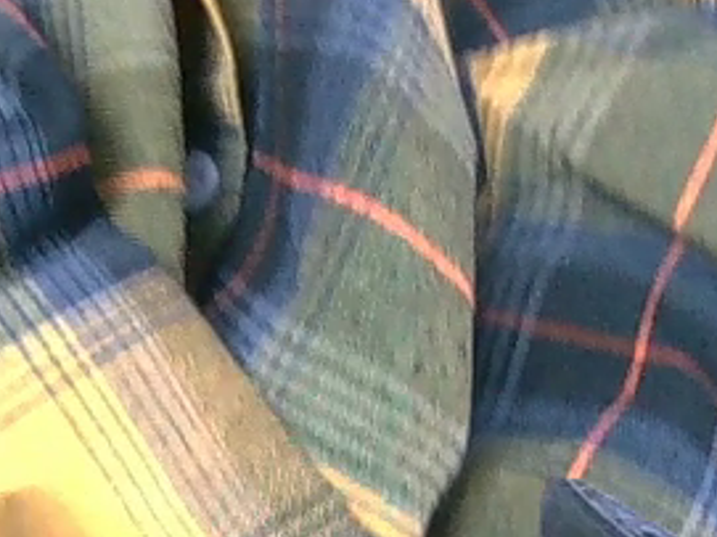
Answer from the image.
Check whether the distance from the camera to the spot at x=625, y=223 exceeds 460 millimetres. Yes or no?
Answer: No.
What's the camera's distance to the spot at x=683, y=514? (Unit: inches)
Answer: 7.3
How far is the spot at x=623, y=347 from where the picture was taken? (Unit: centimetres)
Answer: 20.1
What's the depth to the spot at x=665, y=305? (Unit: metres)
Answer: 0.203
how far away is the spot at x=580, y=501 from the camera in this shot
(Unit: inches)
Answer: 5.0
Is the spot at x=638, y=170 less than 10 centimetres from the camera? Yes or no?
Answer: No.
